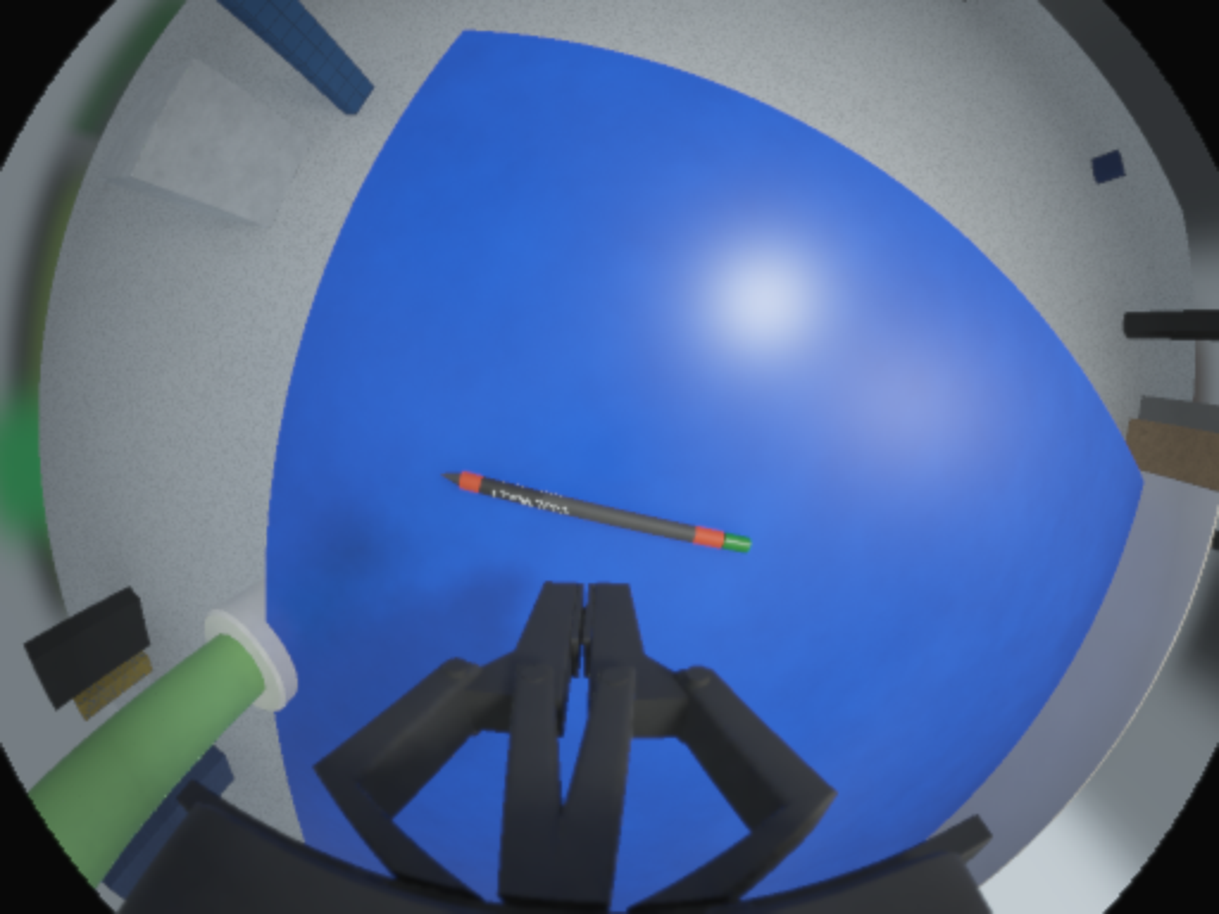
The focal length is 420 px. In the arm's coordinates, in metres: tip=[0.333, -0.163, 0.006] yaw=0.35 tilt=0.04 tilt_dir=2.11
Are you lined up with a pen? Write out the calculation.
Pen: at (601, 512)
Where the gripper would land: (596, 519)
Offset right in the image ≈ 0.002 m
Offset up in the image ≈ 0.003 m
Image right, in the arm's axes = (cos(yaw), sin(yaw)) = (cos(0.35), sin(0.35)) = (0.939, 0.343)
Image up, in the arm's axes = (-sin(yaw), cos(yaw)) = (-0.343, 0.939)
Move = offset right * image right + offset up * image up = 0.002 * (0.939, 0.343) + 0.003 * (-0.343, 0.939) = (0.001, 0.004) m
Target = tip + move = (0.333, -0.163) + (0.001, 0.004) = (0.334, -0.159) m
Length of the move = sqrt(0.001^2 + 0.004^2) = 0.004 m
Lined up (within 0.02 m)? 0.004 < 0.02, so yes
